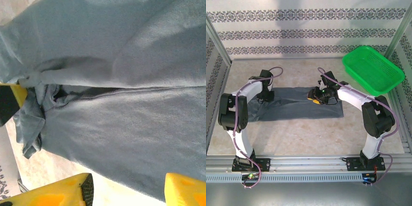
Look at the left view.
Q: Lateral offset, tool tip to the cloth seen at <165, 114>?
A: 3.5 centimetres to the right.
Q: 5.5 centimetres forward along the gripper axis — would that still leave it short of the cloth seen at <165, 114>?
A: Yes.
